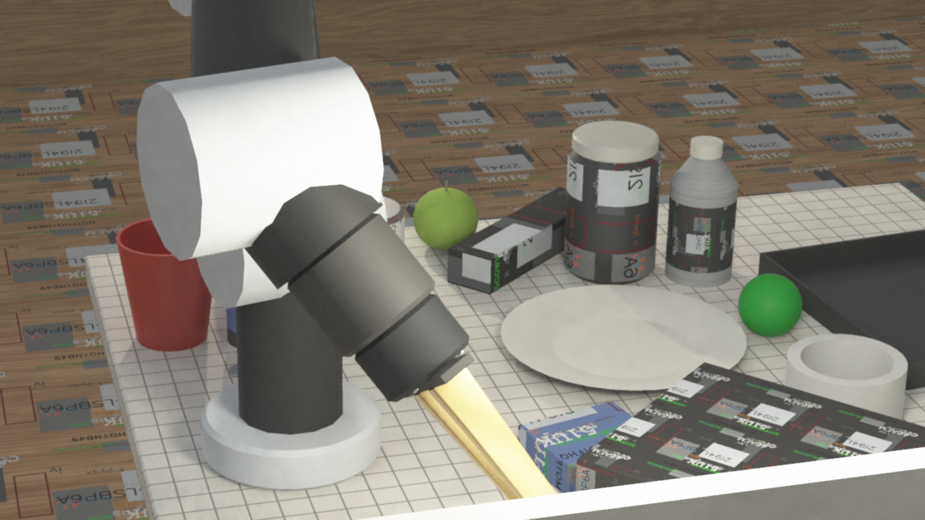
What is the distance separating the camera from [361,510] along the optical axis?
1509 mm

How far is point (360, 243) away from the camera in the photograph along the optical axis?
3.923ft

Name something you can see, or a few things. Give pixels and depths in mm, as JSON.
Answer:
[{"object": "ball", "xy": [769, 305], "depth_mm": 1767}, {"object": "jar", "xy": [612, 202], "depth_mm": 1860}]

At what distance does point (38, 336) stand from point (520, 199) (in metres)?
1.161

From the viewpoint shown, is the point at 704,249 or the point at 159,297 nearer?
the point at 159,297

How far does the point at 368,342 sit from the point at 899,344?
732 millimetres

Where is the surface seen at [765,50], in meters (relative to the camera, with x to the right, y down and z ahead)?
(0.815, -0.565, 5.425)

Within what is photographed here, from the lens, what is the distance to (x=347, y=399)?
1.599 meters

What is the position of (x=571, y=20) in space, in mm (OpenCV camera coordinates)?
(292, -643, 5417)

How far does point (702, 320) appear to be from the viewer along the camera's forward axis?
1.803 metres

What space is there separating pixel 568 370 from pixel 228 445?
0.323 m

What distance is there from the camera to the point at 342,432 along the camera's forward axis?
5.079 ft

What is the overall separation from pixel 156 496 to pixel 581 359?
410 mm

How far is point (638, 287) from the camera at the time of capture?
185.7cm

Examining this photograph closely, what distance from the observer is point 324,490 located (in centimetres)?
153.6

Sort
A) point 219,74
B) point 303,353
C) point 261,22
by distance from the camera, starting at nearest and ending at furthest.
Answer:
point 219,74, point 261,22, point 303,353

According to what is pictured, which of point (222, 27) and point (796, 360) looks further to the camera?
point (796, 360)

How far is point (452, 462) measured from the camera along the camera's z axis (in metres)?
1.580
